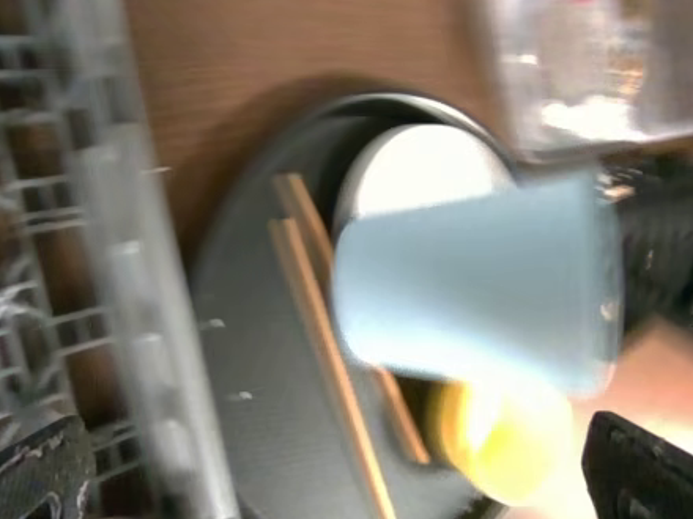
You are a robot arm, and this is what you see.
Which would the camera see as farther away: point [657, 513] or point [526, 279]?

point [526, 279]

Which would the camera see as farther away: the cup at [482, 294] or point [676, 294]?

point [676, 294]

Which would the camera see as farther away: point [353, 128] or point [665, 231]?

point [353, 128]

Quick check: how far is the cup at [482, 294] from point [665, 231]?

0.082 m

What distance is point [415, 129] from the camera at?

0.373 m

